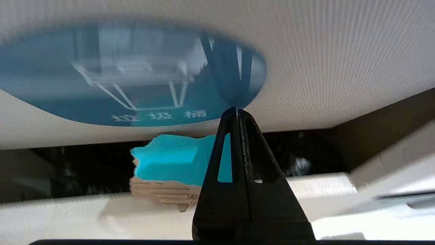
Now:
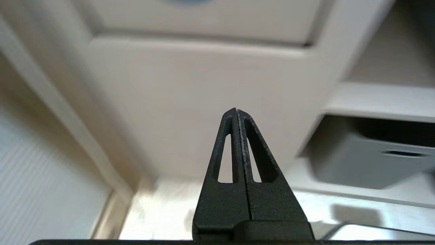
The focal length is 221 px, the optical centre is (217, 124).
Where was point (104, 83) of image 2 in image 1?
out of view
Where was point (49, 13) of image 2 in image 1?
out of view
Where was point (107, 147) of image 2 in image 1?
out of view
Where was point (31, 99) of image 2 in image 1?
out of view
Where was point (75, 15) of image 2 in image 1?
out of view
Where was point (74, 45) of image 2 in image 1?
out of view
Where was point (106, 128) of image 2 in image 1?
out of view
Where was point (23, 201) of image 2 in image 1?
out of view
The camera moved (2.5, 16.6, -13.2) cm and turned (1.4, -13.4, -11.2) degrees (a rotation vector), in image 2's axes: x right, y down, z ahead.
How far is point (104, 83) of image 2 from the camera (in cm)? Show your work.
Same point in image 1: out of view, so can't triangulate
Depth ≈ 38.0 cm
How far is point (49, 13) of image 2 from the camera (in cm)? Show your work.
Same point in image 1: out of view, so can't triangulate
Depth ≈ 27.6 cm
